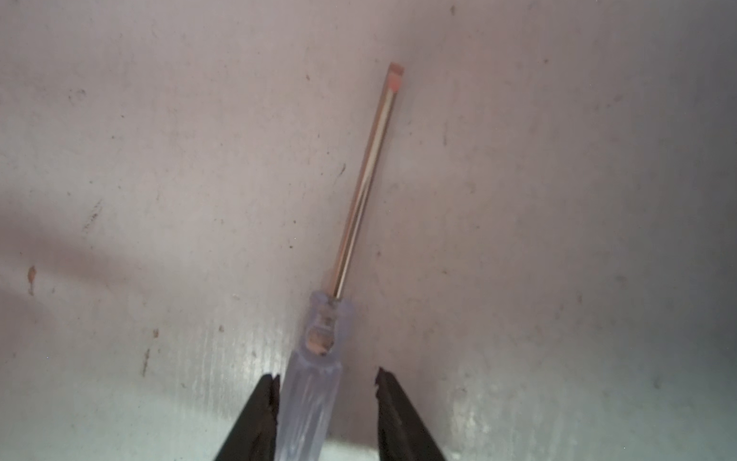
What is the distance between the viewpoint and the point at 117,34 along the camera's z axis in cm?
10.0

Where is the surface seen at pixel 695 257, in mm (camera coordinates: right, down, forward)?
(93, 6, 109)

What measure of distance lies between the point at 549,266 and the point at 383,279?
5.1 centimetres

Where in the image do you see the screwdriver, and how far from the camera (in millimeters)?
(321,335), 108 millimeters

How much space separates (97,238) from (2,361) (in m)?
0.064

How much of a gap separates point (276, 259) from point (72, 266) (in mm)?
80

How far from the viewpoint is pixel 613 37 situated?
104mm

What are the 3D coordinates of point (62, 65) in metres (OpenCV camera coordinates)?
(-0.116, -0.058, 0.101)

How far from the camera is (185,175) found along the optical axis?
0.104 meters

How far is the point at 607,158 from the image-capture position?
10.7 cm

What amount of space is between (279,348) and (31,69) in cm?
13.8

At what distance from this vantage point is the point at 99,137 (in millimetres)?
103

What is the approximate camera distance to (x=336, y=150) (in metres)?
0.105

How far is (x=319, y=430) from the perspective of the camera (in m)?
0.109

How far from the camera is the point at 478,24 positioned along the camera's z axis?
0.338 ft
